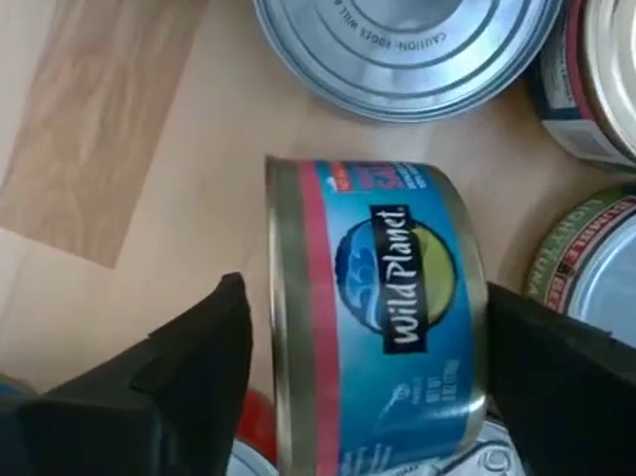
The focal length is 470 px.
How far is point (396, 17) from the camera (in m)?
0.130
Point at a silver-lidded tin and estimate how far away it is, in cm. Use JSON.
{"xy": [405, 38], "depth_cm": 13.0}
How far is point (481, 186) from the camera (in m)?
0.170
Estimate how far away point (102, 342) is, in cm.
17.4
